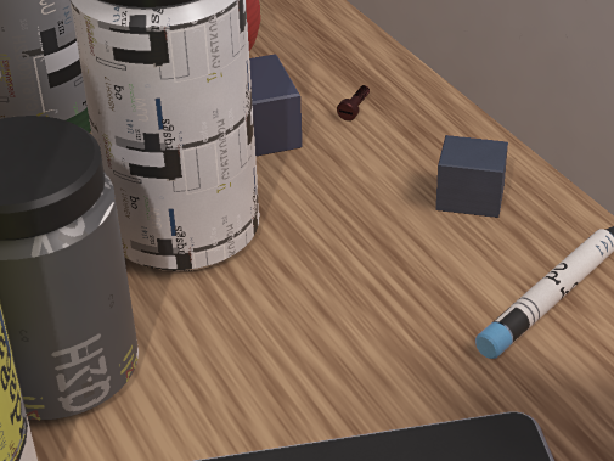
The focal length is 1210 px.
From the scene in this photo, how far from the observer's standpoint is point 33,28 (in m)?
0.583

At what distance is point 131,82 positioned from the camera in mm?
480

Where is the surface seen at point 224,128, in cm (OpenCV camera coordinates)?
(-3.4, -4.2, 50.4)

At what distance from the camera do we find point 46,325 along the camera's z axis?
1.447 feet

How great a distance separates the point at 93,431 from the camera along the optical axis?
472mm

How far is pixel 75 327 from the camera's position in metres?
0.447

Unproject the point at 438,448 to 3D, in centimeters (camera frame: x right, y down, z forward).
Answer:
(4.9, 8.1, 44.8)

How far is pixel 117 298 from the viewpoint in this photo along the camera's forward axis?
460mm

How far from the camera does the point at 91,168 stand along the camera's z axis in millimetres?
429

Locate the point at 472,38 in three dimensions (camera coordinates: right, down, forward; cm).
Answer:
(13.0, -15.1, 94.2)

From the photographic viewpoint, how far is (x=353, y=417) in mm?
473

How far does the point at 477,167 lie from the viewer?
55.7 centimetres
